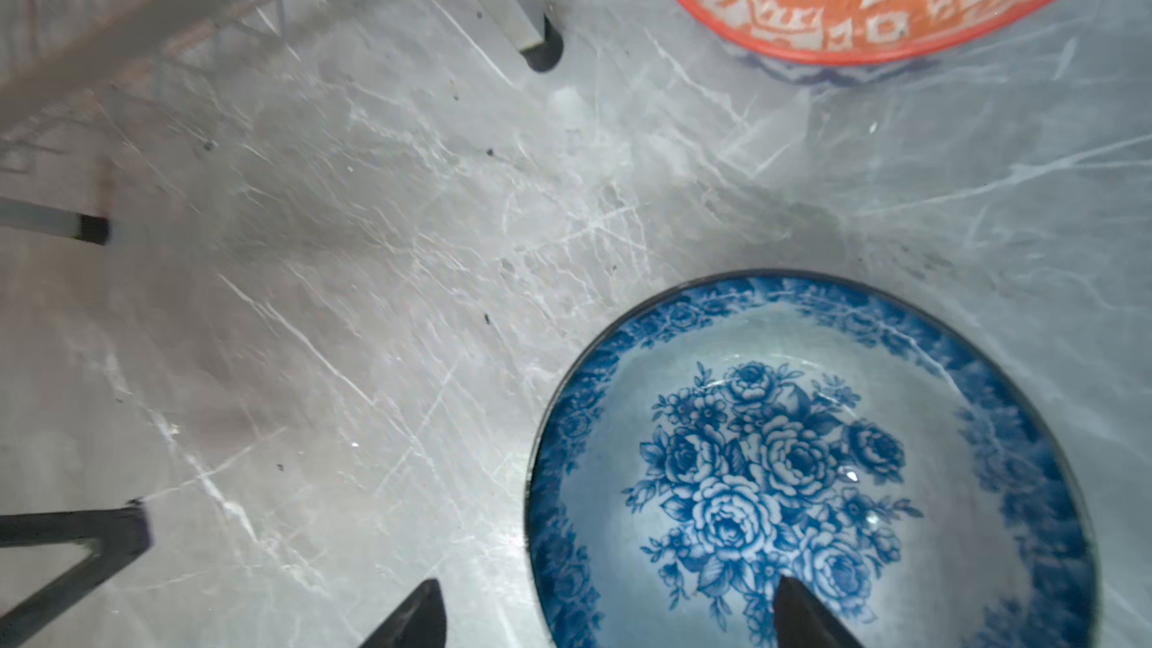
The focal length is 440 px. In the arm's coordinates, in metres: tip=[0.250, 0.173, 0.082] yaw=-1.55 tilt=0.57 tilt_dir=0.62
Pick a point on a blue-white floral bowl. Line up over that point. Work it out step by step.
Blue-white floral bowl: at (777, 430)
Where the gripper would land: (662, 511)
Error right in the picture: about 0.037 m
Error up in the picture: about 0.027 m
Picture right, in the arm's axes = (cos(yaw), sin(yaw)) = (cos(-1.55), sin(-1.55)) = (0.021, -1.000)
Picture up, in the arm's axes = (-sin(yaw), cos(yaw)) = (1.000, 0.021)
Move = error right * picture right + error up * picture up = 0.037 * (0.021, -1.000) + 0.027 * (1.000, 0.021) = (0.028, -0.036) m
New position = tip + move = (0.250, 0.173) + (0.028, -0.036) = (0.278, 0.137) m
Length of the move = sqrt(0.028^2 + (-0.036)^2) = 0.046 m
Lined up before the move (within 0.02 m)? 0.046 >= 0.02, so no
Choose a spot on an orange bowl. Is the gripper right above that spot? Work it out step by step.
Orange bowl: at (803, 18)
Where the gripper would land: (662, 511)
Error right in the picture: about 0.044 m
Error up in the picture: about 0.146 m
Picture right, in the arm's axes = (cos(yaw), sin(yaw)) = (cos(-1.55), sin(-1.55)) = (0.021, -1.000)
Picture up, in the arm's axes = (-sin(yaw), cos(yaw)) = (1.000, 0.021)
Move = error right * picture right + error up * picture up = 0.044 * (0.021, -1.000) + 0.146 * (1.000, 0.021) = (0.147, -0.041) m
New position = tip + move = (0.250, 0.173) + (0.147, -0.041) = (0.397, 0.132) m
Length of the move = sqrt(0.147^2 + (-0.041)^2) = 0.153 m
Lined up (within 0.02 m)? 0.153 >= 0.02, so no
